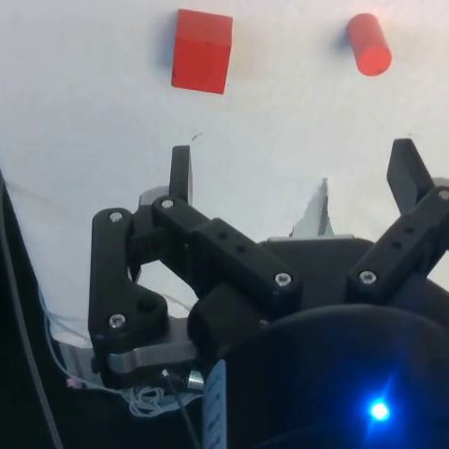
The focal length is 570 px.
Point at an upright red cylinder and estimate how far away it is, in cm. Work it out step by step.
Position in the image: (369, 44)
Edge pixels: (353, 50), (384, 38)
Size in the image = √((384 − 353)² + (50 − 38)²) = 33 px
Actual size ≈ 2.7 cm
Distance = focal length × actual size ÷ size in the image = 570 × 2.7 ÷ 33 = 46.6 cm
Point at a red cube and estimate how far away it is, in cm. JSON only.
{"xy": [202, 63], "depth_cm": 49.8}
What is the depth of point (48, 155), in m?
0.645
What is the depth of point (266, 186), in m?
0.664
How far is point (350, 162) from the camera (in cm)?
63.5
